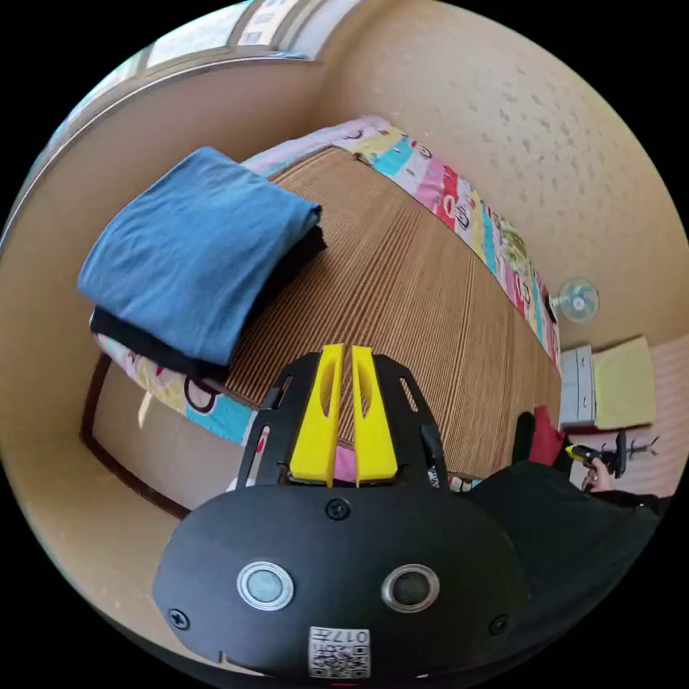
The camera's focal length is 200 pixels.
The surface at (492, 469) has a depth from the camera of 0.435m.
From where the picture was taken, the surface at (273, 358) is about 0.281m away.
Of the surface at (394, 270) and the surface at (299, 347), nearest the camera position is the surface at (299, 347).
